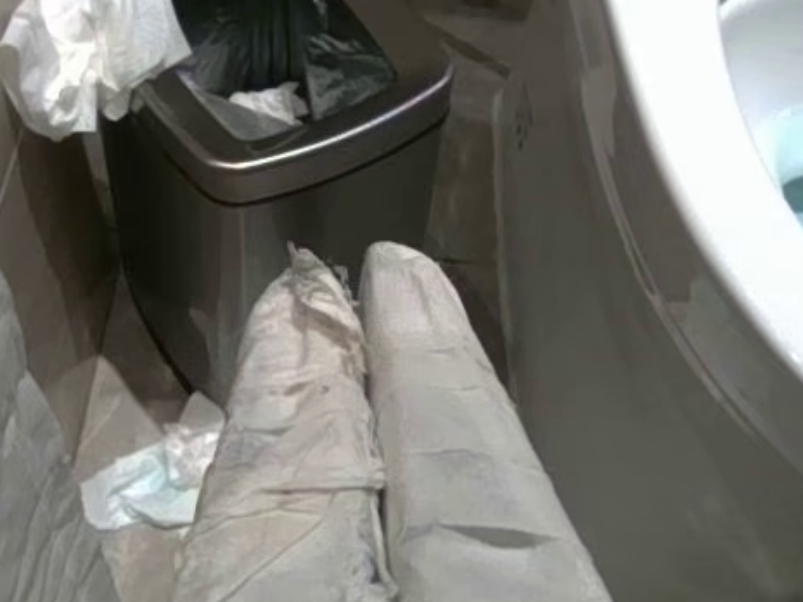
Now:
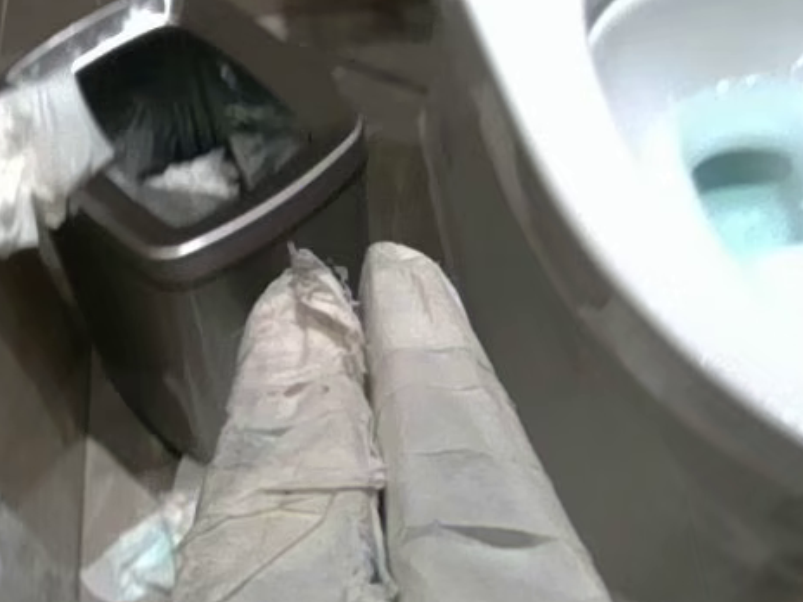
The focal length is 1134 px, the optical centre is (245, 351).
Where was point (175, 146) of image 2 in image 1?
[247, 72]
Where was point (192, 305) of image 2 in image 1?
[240, 226]
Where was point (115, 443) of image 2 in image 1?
[126, 367]
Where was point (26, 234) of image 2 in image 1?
[84, 120]
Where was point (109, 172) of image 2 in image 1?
[181, 74]
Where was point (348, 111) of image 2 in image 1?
[440, 58]
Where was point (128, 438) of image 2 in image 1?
[142, 364]
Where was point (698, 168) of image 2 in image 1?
[789, 185]
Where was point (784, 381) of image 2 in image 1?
out of view
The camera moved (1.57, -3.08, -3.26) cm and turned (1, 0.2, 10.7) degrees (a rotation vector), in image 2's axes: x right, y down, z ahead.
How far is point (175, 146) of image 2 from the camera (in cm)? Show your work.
Same point in image 1: (247, 72)
Lens distortion: small
Without the rotation = (247, 72) rotated by (-1, -0.2, -10.7) degrees = (193, 98)
Disparity in y = 98 - 146 = -48 px
Pixels from centre = 98 - 351 = -253 px
Depth = (focal length * move down - pixels from centre * move ahead) / disparity = (1134 * (-3.08) - (-253) * (-3.26)) / (-48) = (-3492.72 - 824.78) / (-48) = -4317.5 / (-48) = 89.9 cm
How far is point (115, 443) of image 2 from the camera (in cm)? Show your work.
Same point in image 1: (126, 367)
Lens distortion: small
Without the rotation = (126, 367) rotated by (-1, -0.2, -10.7) degrees = (129, 409)
Disparity in y = 409 - 443 = -34 px
Pixels from centre = 409 - 351 = 58 px
Depth = (focal length * move down - pixels from centre * move ahead) / disparity = (1134 * (-3.08) - 58 * (-3.26)) / (-34) = (-3492.72 - (-189.08)) / (-34) = -3303.64 / (-34) = 97.2 cm
